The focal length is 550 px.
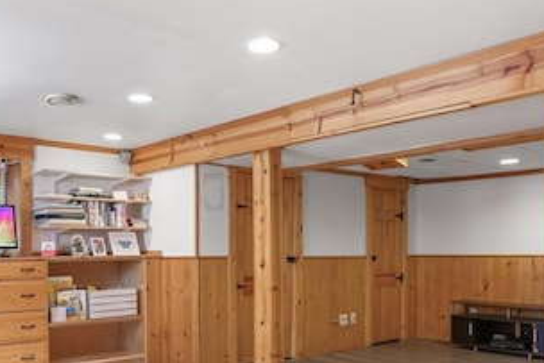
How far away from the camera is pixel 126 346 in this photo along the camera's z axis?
542 cm

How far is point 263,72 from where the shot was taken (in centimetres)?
335

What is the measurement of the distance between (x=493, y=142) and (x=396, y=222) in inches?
110

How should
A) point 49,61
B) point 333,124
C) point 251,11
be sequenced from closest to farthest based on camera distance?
1. point 251,11
2. point 49,61
3. point 333,124

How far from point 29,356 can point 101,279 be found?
48.5 inches

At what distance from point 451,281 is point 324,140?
3.87 metres

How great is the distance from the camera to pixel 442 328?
7.24 metres

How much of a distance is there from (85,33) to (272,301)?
2554mm

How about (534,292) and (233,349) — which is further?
(534,292)

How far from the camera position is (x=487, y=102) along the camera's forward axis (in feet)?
10.5

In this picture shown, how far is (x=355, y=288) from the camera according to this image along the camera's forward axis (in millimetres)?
6755

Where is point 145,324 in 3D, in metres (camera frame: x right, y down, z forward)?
(-1.27, 1.43, 5.26)

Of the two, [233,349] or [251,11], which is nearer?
[251,11]

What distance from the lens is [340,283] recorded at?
21.6ft

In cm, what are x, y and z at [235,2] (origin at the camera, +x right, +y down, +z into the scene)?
(-17, -74, 244)

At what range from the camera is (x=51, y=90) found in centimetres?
357

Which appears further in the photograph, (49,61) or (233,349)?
(233,349)

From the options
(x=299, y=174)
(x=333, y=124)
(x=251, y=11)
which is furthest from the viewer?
(x=299, y=174)

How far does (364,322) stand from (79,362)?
3545 mm

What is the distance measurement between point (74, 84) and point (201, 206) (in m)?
1.99

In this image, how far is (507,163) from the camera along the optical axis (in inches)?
250

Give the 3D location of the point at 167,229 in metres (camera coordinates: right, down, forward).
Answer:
(-1.06, 0.49, 5.41)

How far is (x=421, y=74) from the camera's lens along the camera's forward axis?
340 centimetres
